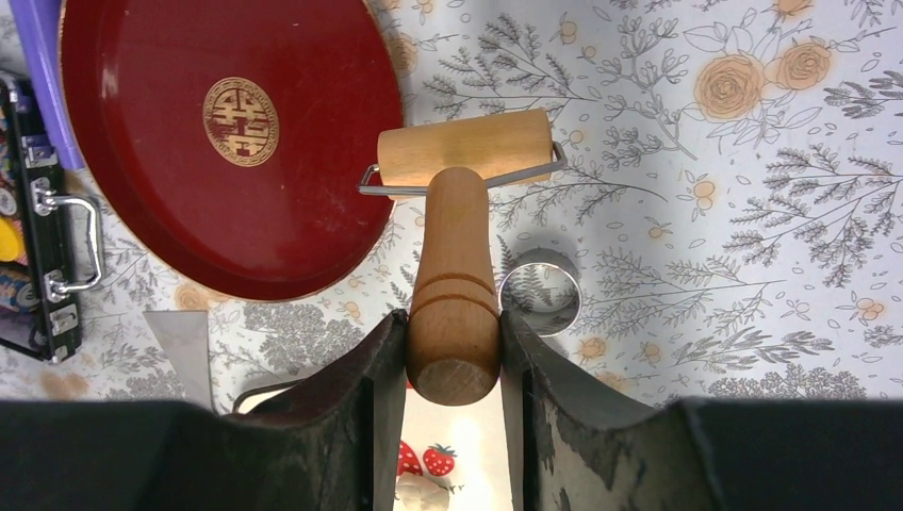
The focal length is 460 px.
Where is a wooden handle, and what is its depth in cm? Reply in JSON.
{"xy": [453, 329], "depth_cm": 12.9}
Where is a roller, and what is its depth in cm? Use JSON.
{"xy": [424, 151], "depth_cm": 24.6}
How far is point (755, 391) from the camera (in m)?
0.355
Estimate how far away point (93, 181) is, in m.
0.435
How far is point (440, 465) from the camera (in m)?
0.456
